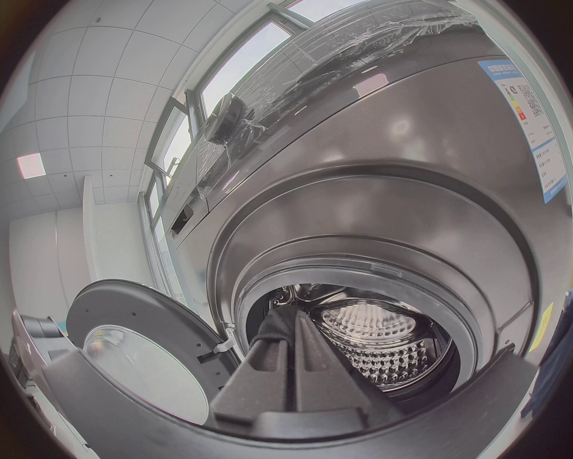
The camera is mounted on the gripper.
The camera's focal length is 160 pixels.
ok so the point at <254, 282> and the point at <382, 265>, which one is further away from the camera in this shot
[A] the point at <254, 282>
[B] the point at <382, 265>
A
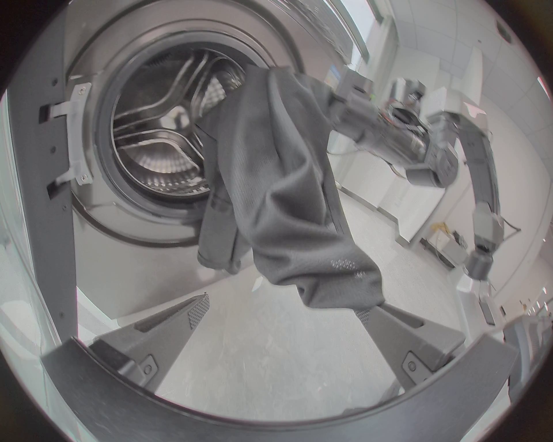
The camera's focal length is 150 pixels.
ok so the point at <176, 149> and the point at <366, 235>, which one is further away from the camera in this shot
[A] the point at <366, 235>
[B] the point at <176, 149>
A
